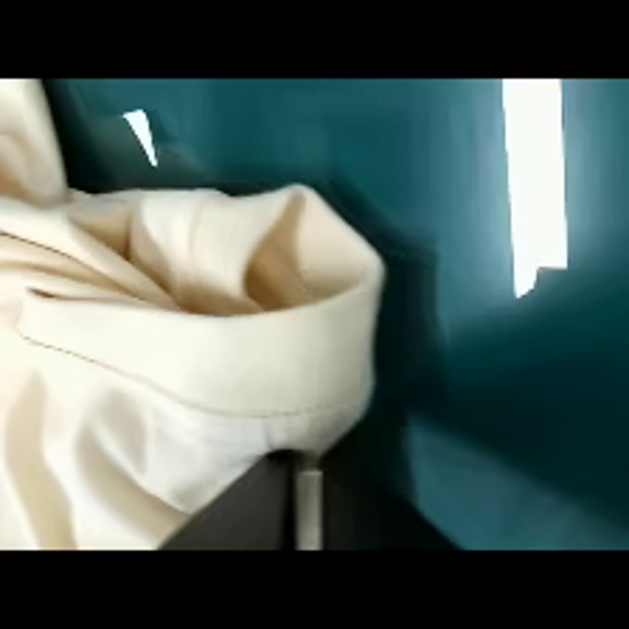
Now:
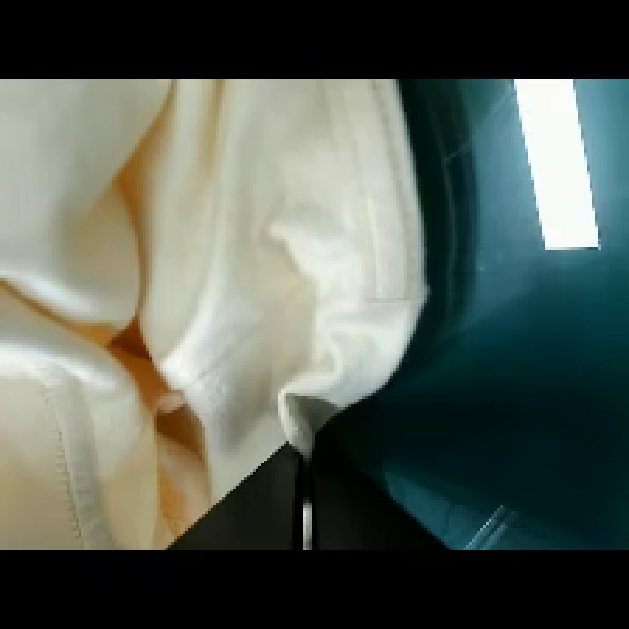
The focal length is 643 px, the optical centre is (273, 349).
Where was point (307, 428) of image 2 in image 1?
moved
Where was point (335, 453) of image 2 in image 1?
on the gripper
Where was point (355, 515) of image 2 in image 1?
on the gripper
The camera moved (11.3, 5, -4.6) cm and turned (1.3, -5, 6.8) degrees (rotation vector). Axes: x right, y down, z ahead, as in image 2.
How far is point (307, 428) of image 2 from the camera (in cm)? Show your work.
In image 1: it moved, so can't triangulate
Estimated depth ≈ 15.0 cm
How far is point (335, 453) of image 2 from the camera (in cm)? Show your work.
In image 1: it moves with the camera, so can't triangulate
Estimated depth ≈ 14.9 cm
